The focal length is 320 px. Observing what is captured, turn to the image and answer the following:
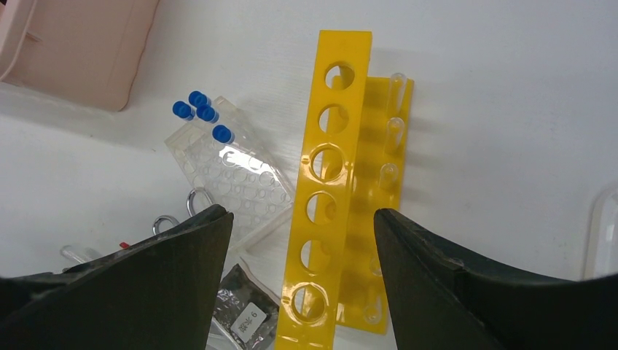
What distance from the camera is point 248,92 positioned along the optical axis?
0.339 metres

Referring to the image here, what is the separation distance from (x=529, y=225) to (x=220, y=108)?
315 mm

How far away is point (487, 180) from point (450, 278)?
24.2 cm

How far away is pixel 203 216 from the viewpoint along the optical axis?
0.125m

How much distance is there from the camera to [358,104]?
21.8 cm

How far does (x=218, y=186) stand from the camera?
1.085ft

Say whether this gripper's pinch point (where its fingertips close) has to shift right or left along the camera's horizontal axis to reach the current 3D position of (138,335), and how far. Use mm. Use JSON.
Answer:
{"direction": "left", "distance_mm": 35}

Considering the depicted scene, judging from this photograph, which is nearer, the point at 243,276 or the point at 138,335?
the point at 138,335

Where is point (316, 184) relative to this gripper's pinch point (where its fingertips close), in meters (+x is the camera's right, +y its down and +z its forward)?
(0.009, -0.011, 0.068)

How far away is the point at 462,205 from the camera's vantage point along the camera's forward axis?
279 mm

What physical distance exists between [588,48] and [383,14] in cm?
18.4

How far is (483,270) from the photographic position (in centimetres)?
7.3

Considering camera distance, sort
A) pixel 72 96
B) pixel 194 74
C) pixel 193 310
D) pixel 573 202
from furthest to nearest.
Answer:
pixel 194 74 → pixel 72 96 → pixel 573 202 → pixel 193 310

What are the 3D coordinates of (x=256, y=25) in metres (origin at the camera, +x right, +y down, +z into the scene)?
(-0.056, -0.165, 0.348)

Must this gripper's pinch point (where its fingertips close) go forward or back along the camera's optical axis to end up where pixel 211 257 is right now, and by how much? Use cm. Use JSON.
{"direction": "back", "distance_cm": 2.8}

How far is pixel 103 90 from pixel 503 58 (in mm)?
396

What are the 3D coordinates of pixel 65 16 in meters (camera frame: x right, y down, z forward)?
(-0.204, -0.133, 0.263)

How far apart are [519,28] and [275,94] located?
0.241 meters

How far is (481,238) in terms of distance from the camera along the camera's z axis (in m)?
0.272

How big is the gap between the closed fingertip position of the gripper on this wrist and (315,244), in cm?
7.4

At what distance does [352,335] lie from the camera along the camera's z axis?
284mm

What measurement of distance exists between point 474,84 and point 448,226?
134mm

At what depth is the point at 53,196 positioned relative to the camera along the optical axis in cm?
37.4

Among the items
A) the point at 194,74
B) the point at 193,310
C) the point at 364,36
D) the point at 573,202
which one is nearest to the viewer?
the point at 193,310

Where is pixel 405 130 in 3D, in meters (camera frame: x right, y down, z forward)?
(0.092, -0.040, 0.292)

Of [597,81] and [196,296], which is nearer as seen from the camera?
[196,296]

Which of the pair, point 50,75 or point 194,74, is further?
point 194,74
